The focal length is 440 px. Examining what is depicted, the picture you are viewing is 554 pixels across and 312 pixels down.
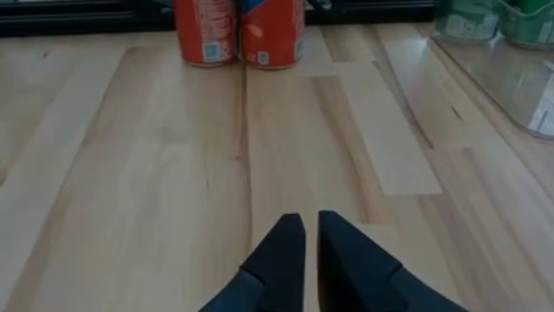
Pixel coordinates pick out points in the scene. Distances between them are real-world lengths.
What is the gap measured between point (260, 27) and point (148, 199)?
0.689ft

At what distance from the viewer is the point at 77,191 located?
30.7 centimetres

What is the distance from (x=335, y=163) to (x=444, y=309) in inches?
10.83

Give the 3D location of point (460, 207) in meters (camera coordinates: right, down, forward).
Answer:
(0.124, 0.035, 0.300)

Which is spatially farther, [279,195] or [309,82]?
[309,82]

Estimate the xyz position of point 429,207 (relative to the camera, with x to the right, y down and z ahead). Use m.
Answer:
(0.103, 0.035, 0.299)

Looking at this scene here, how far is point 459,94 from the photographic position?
0.417m

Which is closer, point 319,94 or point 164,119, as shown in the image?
point 164,119

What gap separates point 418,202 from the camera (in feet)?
0.997

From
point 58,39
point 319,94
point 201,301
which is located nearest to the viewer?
point 201,301

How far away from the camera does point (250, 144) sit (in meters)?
0.353

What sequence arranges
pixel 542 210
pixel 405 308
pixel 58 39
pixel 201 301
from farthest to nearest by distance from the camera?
pixel 58 39 → pixel 542 210 → pixel 201 301 → pixel 405 308

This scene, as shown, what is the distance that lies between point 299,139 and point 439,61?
0.209 meters

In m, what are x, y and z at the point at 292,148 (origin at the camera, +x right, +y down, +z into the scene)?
(0.012, -0.006, 0.351)

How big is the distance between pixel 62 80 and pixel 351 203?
0.324 metres

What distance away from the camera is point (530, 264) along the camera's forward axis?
0.263m

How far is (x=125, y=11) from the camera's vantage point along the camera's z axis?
53.2 centimetres

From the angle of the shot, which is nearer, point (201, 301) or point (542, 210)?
point (201, 301)

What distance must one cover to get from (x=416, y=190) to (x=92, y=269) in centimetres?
22.1

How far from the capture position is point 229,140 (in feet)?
1.175

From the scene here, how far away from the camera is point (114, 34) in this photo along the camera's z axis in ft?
1.747

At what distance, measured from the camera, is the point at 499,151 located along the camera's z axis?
35.0 centimetres

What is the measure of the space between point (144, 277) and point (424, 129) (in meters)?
0.253
